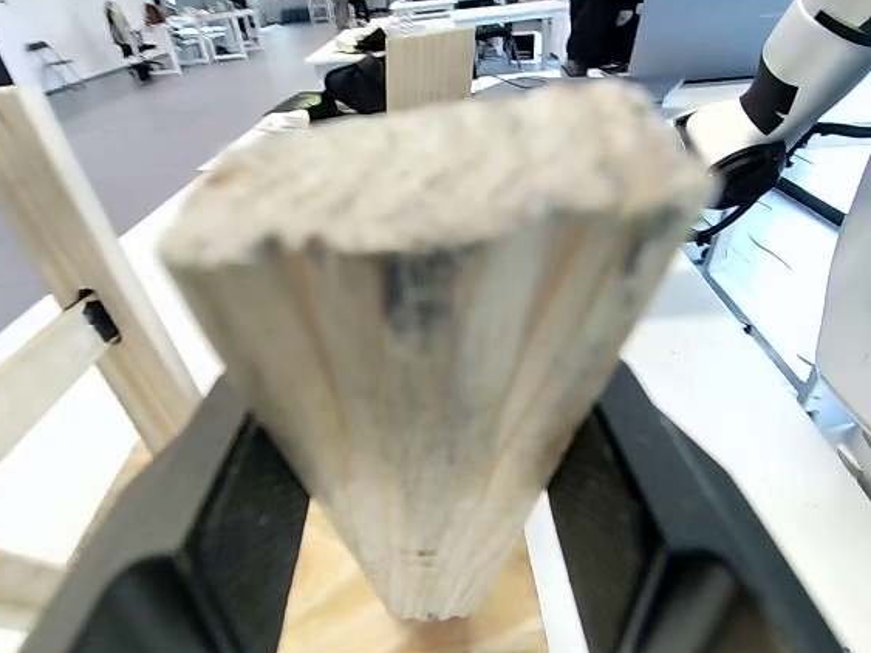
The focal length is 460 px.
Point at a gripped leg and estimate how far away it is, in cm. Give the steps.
Location: (423, 316)
Endpoints: (272, 436), (685, 150)
Size in pixels = √((685 - 272)² + (436 - 150)²) = 502 px
True size ≈ 5.9 cm
Distance from the camera = focal length · true size / size in pixels = 460 · 5.9 / 502 = 5.4 cm
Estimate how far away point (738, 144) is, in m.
0.387
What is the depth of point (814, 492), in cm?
26.7
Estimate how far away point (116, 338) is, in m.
0.190
